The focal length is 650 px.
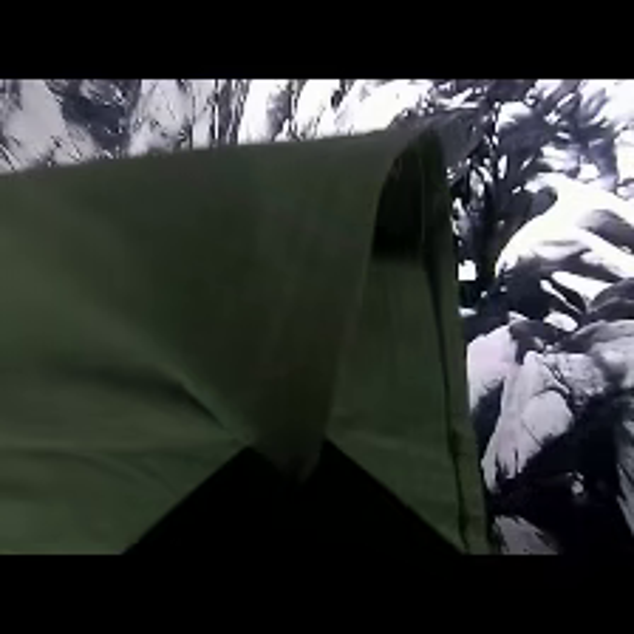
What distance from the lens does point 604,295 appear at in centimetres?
24.0

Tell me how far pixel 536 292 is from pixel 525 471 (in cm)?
7.9

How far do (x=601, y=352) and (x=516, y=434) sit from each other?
0.160 feet

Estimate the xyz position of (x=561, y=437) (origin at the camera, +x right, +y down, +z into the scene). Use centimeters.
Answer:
(11.6, 3.5, 26.5)

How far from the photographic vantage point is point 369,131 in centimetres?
26.0

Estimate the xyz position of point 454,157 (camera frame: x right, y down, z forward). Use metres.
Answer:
(0.068, -0.075, 0.249)

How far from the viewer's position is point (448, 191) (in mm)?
255

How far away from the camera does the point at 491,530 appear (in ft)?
0.969

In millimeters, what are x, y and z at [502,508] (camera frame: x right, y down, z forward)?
(100, 69, 288)

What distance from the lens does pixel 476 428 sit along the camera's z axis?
0.920ft

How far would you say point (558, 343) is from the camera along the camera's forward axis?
9.96 inches

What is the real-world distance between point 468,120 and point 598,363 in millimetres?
105

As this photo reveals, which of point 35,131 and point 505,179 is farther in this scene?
point 35,131

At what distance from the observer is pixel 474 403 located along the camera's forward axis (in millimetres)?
277

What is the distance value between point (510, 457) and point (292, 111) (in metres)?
0.173

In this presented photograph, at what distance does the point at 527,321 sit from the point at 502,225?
0.129 feet

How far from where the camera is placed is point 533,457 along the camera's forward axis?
273mm

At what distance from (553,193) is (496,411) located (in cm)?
9.1

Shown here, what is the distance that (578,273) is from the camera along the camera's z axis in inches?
9.52
